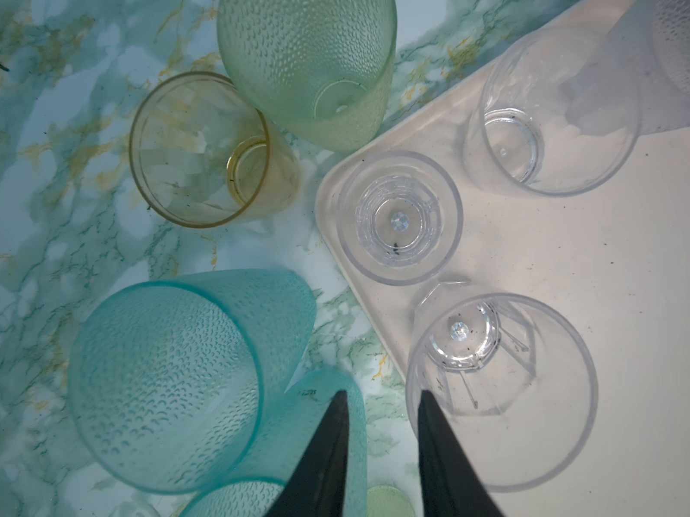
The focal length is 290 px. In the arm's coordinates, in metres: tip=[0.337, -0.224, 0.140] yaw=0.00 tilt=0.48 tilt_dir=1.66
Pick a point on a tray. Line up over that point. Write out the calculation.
Tray: at (649, 257)
Going straight down, the gripper lands at: (385, 313)
Offset right in the image ≈ 0.190 m
Offset up in the image ≈ 0.039 m
Image right, in the arm's axes = (cos(yaw), sin(yaw)) = (cos(0.00), sin(0.00)) = (1.000, 0.000)
Image up, in the arm's axes = (-sin(yaw), cos(yaw)) = (0.000, 1.000)
Move = offset right × image right + offset up × image up = 0.190 × (1.000, 0.000) + 0.039 × (0.000, 1.000) = (0.190, 0.039) m
New position = tip + move = (0.337, -0.224) + (0.190, 0.039) = (0.527, -0.185) m
Distance to move = √(0.190² + 0.039²) = 0.194 m
Lined up already (within 0.02 m)? 0.194 ≥ 0.02, so no
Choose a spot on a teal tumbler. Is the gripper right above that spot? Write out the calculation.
Teal tumbler: at (249, 490)
Going straight down, the gripper lands at: (385, 313)
Offset right in the image ≈ -0.051 m
Offset up in the image ≈ -0.039 m
Image right, in the arm's axes = (cos(yaw), sin(yaw)) = (cos(0.00), sin(0.00)) = (1.000, 0.000)
Image up, in the arm's axes = (-sin(yaw), cos(yaw)) = (0.000, 1.000)
Move = offset right × image right + offset up × image up = -0.051 × (1.000, 0.000) + (-0.039) × (0.000, 1.000) = (-0.051, -0.039) m
New position = tip + move = (0.337, -0.224) + (-0.051, -0.039) = (0.286, -0.263) m
Distance to move = √((-0.051)² + (-0.039)²) = 0.064 m
Lined up (within 0.02 m)? 0.064 ≥ 0.02, so no
